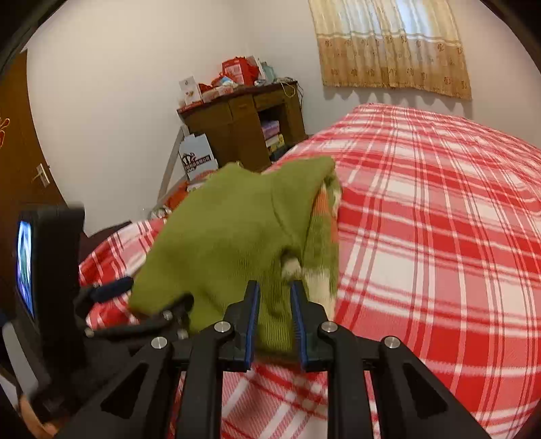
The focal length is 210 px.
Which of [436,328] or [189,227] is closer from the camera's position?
[436,328]

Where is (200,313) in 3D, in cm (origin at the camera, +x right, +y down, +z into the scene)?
(-5.7, 7.6, 15.1)

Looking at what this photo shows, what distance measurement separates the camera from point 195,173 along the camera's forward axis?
5.647 feet

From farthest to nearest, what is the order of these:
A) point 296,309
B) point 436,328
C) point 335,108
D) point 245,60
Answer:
point 335,108 → point 245,60 → point 436,328 → point 296,309

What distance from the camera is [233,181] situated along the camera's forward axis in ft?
1.028

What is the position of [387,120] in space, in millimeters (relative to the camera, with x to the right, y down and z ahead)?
(449, -390, 646)

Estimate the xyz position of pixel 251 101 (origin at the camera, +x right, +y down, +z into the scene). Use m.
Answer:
(-0.151, -0.951, 1.483)

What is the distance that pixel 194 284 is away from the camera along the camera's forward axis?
16.7 centimetres

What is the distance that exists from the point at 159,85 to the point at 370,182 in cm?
182.3

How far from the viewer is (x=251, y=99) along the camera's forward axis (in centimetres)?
147.0

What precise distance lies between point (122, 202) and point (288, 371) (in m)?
1.662

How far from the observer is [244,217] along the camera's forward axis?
20.4 cm

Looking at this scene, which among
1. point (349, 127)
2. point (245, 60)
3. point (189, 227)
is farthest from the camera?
point (245, 60)

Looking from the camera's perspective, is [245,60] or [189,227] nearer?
[189,227]

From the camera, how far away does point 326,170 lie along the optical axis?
231mm

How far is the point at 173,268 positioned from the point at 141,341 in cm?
10.0

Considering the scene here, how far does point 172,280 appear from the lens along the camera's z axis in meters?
0.178

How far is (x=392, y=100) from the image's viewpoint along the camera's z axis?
1.541m

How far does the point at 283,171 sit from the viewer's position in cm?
25.2

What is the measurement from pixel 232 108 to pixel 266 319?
1528mm

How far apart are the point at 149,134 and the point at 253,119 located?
0.854 meters

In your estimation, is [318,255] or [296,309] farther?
[318,255]

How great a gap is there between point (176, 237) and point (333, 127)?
2.019 feet
